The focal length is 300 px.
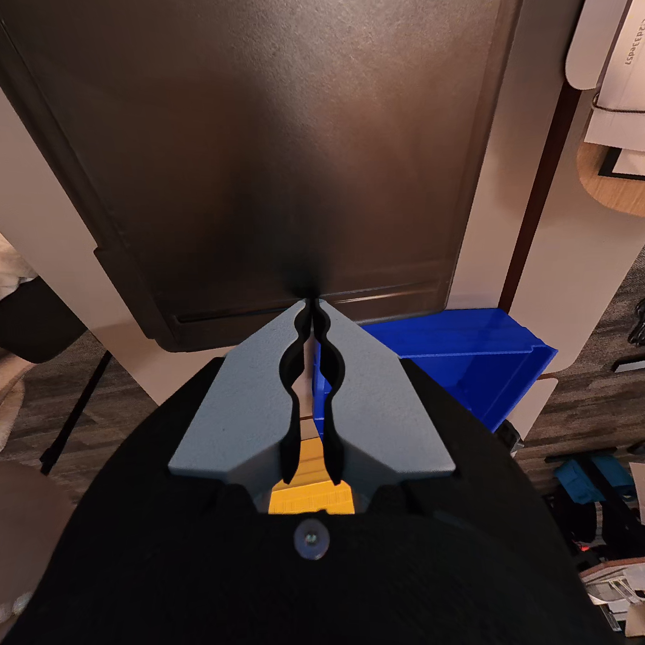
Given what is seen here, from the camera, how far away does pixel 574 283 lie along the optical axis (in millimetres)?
457

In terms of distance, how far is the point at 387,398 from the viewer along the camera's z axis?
81 millimetres

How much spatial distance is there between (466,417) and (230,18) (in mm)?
127

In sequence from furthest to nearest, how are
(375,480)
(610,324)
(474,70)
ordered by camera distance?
(610,324)
(474,70)
(375,480)

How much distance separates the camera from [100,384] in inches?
60.71

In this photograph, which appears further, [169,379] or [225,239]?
[169,379]

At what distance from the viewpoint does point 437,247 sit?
0.475ft

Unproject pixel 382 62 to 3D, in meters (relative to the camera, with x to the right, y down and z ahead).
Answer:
(0.019, -0.082, 0.099)

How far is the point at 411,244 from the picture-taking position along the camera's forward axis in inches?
5.58

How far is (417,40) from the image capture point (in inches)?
3.80

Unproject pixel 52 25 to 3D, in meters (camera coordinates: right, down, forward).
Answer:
(-0.075, -0.082, 0.083)

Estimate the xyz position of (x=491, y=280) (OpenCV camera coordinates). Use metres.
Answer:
(0.234, -0.058, 0.435)

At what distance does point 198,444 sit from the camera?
67 millimetres

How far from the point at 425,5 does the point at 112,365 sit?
5.817 ft

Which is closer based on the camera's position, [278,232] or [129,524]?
[129,524]

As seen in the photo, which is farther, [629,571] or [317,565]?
[629,571]

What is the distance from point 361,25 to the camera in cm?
9.2

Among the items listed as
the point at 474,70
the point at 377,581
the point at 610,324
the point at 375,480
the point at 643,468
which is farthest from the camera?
the point at 643,468

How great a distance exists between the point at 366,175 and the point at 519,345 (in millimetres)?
363

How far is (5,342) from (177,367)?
10.05 inches

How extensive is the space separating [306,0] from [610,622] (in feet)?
15.207

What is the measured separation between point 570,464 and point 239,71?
3.646 meters

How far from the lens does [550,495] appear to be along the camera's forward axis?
3287mm
